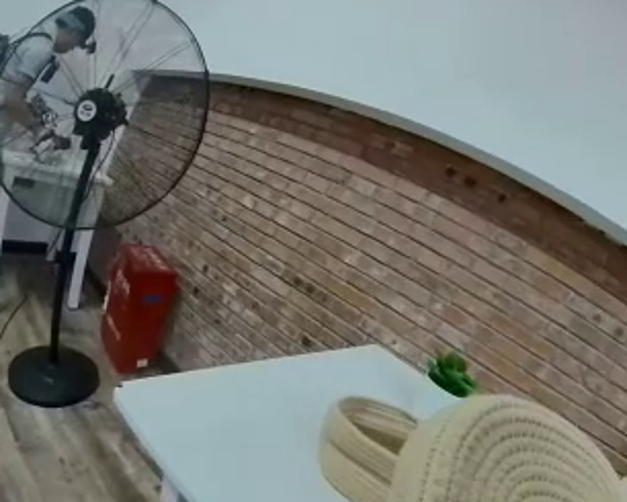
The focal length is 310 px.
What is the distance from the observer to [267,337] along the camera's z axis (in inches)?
49.02

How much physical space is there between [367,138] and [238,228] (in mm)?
646

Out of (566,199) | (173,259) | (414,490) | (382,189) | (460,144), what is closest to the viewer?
(414,490)

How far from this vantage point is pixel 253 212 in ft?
4.59

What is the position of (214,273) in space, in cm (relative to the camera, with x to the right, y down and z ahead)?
(-44.7, 8.8, 146.5)

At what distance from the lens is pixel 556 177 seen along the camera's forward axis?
0.69 m

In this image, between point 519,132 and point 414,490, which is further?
point 519,132

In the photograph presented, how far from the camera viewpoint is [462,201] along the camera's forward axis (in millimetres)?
942

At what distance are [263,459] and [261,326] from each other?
3.107 ft

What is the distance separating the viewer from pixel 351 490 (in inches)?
11.33

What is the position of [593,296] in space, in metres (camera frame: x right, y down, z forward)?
(0.795, 0.077, 0.659)

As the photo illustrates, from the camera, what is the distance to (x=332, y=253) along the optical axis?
3.780 feet

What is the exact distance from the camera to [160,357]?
5.260ft

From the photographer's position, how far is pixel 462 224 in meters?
0.93

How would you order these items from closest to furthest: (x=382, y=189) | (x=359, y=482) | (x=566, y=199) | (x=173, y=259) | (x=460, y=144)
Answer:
1. (x=359, y=482)
2. (x=566, y=199)
3. (x=460, y=144)
4. (x=382, y=189)
5. (x=173, y=259)

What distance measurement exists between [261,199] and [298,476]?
3.886ft

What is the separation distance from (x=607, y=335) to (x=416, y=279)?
632 mm

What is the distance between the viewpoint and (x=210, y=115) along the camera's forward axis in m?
1.71

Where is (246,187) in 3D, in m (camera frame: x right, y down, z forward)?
(-0.289, -0.276, 1.449)

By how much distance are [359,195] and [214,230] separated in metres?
0.72

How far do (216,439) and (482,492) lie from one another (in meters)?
0.35

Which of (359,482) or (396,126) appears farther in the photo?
(396,126)
